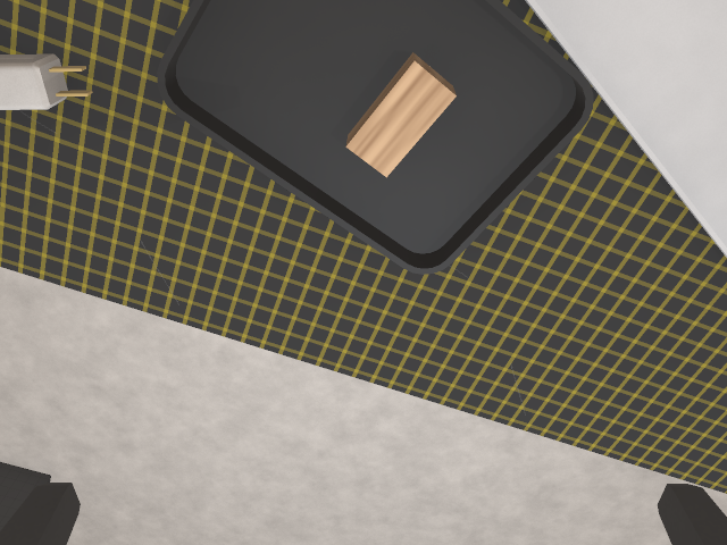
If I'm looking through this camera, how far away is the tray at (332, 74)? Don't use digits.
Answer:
three hundred twenty-two millimetres
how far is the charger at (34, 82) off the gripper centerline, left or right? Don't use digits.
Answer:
one hundred sixty-seven millimetres to the left
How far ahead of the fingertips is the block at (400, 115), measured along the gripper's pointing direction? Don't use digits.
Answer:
two hundred thirty-three millimetres
